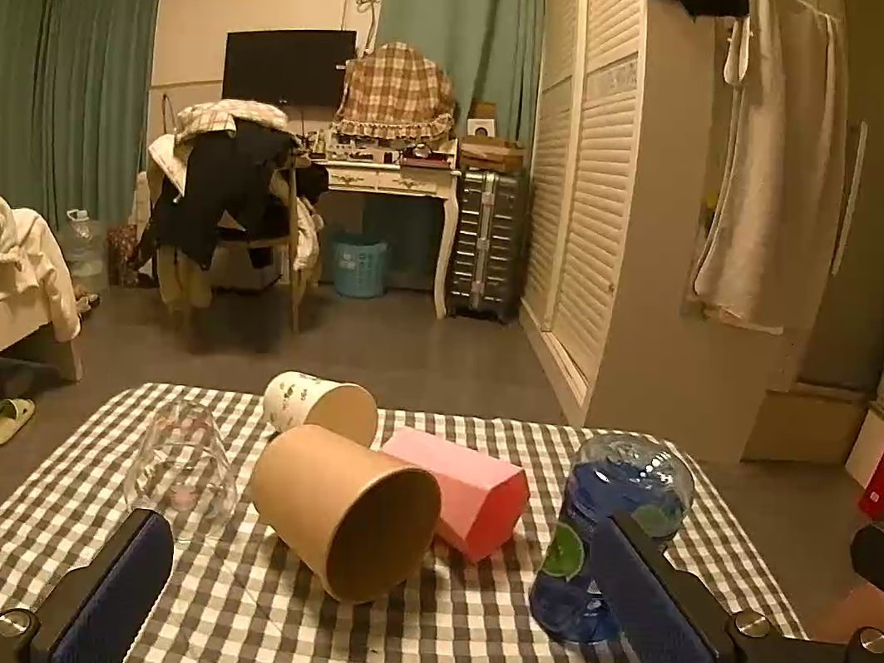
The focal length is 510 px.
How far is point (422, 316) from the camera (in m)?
2.470
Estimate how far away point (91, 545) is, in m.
0.288
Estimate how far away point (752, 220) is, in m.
1.034
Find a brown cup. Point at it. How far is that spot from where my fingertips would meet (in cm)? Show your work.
Where the fingertips would meet: at (380, 503), depth: about 13.1 cm
Brown cup: at (368, 526), depth: about 32.2 cm
Ahead = object depth - fingertip depth = 32.2 - 13.1 = 19.1 cm
Right of the fingertips: about -0.8 cm
Down from the fingertips: about 6.7 cm
Total distance = sqrt(ahead^2 + right^2 + down^2) = sqrt(19.1^2 + (-0.8)^2 + 6.7^2) = 20.3 cm
